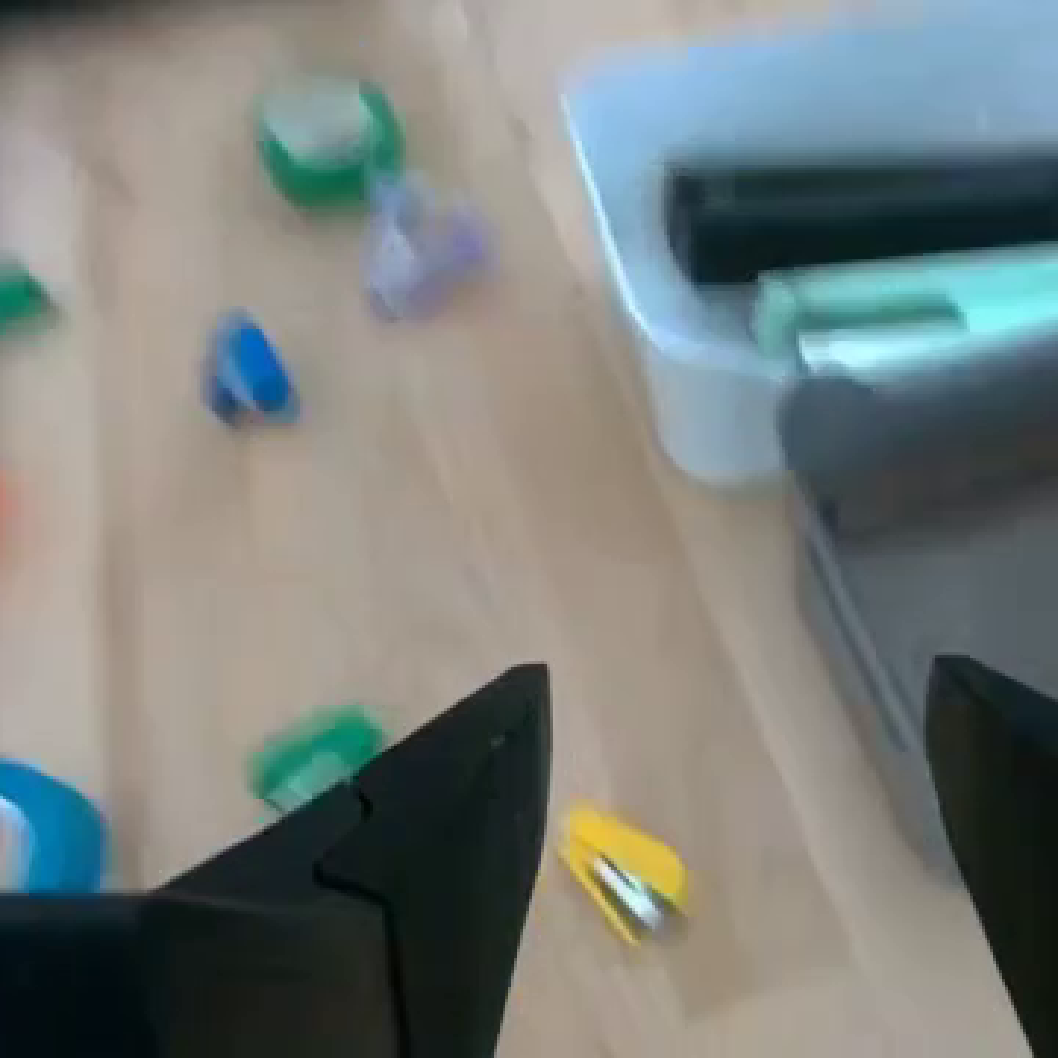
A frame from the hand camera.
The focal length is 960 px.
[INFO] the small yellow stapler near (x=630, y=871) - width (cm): 2.4
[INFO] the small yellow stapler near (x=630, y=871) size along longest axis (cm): 4.0
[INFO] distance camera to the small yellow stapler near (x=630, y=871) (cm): 25.5
